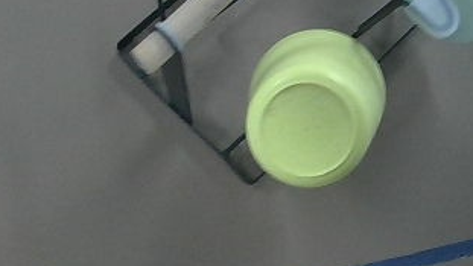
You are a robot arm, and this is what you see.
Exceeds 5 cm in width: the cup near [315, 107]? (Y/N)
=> Y
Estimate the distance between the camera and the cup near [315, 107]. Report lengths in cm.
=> 32.7 cm
